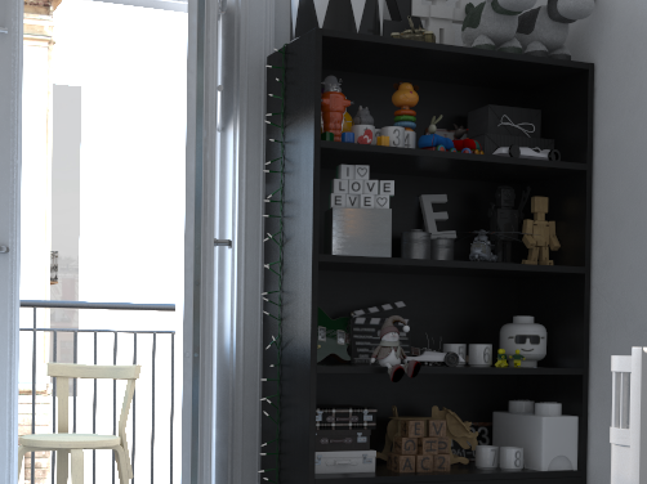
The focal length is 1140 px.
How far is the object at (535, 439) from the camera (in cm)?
350.0
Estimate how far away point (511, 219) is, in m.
3.48
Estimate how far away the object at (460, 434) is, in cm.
345.8
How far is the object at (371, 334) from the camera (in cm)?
343.4
